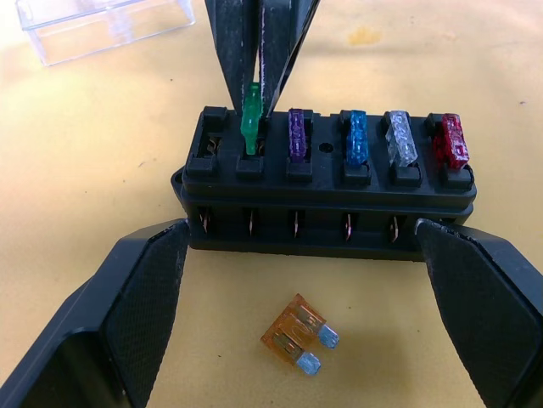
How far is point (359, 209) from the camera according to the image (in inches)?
4.18

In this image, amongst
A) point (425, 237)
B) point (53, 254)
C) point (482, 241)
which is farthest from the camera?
point (53, 254)

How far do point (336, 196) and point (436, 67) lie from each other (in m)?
0.124

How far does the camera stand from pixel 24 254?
0.401ft

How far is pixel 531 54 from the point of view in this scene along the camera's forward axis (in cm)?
18.5

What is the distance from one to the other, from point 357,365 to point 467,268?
0.045m

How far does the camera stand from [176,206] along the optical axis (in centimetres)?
13.3

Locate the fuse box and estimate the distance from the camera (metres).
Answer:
(327, 182), 0.105 metres

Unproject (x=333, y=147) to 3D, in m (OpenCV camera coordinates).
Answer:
(0.021, -0.018, 0.112)

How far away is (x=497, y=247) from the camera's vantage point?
0.071 m

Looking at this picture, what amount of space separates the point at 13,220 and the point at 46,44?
13.3 cm

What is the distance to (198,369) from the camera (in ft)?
0.326

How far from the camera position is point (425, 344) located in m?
0.101

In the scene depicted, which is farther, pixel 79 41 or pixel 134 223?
pixel 79 41

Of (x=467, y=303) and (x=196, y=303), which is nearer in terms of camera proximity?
(x=467, y=303)

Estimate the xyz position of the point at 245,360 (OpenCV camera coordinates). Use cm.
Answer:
(-0.8, 4.8, 10.0)

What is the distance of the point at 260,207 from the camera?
0.358ft

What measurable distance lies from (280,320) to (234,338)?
0.015 meters
